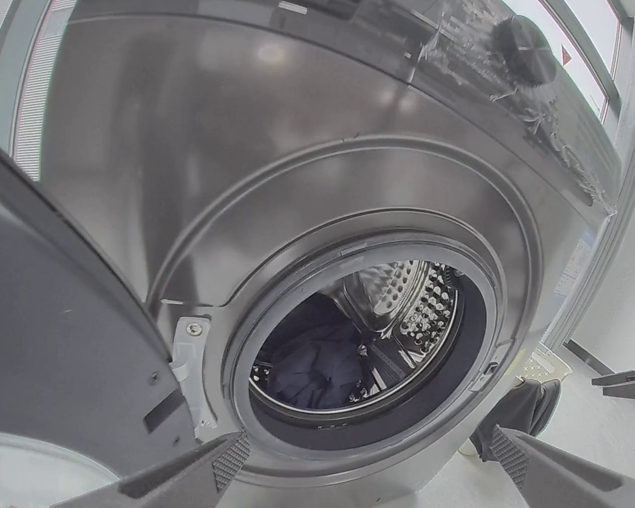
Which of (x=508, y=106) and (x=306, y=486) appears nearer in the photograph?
(x=508, y=106)

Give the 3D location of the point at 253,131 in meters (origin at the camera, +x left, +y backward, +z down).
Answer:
(0.037, -0.143, -0.068)

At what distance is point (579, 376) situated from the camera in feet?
3.726

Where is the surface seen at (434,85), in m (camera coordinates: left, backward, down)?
(-0.070, -0.146, -0.113)

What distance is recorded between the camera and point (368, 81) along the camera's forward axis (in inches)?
5.56

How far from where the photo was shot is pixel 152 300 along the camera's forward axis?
16.5 centimetres

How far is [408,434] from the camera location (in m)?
0.307

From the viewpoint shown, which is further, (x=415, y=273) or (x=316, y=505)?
(x=415, y=273)

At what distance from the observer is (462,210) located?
7.77 inches

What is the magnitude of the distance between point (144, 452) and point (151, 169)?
163 millimetres

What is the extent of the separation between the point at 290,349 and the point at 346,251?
0.372 meters

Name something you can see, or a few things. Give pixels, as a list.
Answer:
- drum [366,349]

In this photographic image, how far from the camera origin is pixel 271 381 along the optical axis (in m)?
0.437

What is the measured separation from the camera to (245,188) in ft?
0.511

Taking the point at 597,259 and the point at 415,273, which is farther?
the point at 597,259

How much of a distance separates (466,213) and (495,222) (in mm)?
39

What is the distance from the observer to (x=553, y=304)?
279 millimetres

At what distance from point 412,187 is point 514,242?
14.1cm
